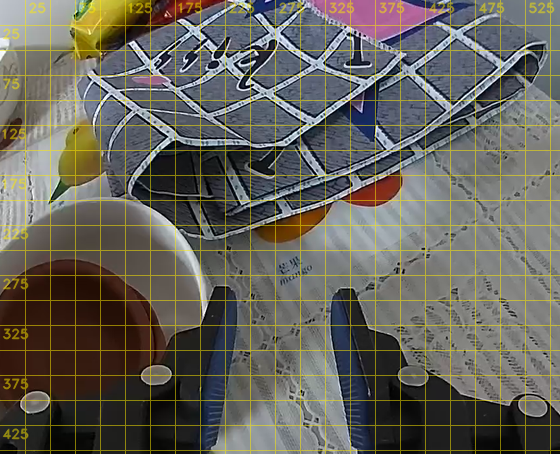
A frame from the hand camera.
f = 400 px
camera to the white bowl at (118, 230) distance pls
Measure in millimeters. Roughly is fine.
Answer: 160
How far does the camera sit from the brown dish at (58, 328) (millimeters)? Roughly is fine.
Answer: 143
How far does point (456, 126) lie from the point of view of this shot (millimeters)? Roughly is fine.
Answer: 204
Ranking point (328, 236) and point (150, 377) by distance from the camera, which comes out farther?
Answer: point (328, 236)
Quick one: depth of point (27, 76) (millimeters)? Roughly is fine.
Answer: 389
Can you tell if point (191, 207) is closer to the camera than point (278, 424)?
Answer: no
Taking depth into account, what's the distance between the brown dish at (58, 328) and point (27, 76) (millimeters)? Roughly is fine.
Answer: 391
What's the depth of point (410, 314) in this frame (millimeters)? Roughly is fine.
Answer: 167
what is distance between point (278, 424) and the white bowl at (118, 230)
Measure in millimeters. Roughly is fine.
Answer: 105
